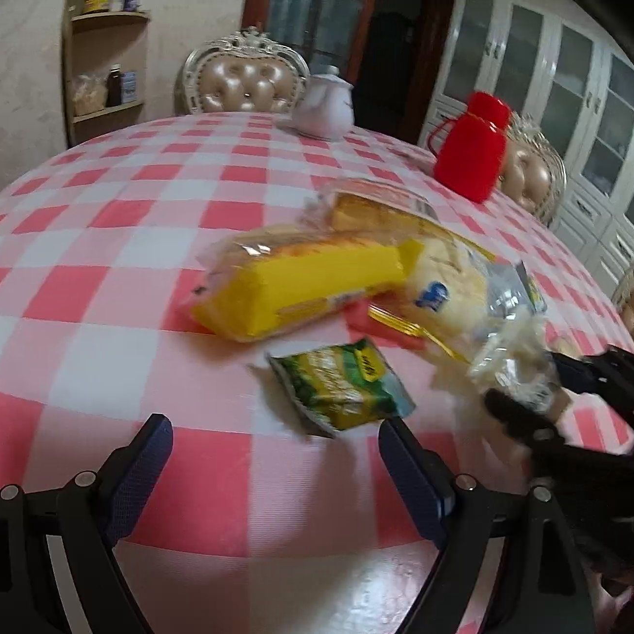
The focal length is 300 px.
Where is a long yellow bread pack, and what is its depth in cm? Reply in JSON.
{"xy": [304, 288], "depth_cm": 12.5}
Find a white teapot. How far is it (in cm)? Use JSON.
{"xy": [326, 110], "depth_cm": 43.0}
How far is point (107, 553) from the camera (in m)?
0.045
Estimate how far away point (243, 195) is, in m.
0.285
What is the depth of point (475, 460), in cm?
13.1
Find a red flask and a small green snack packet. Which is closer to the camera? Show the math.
Red flask: pixel (470, 147), depth ≈ 38.6 cm
Small green snack packet: pixel (343, 390), depth ≈ 12.9 cm
Compare the depths: 12.9 < 38.6
Closer to the camera: small green snack packet
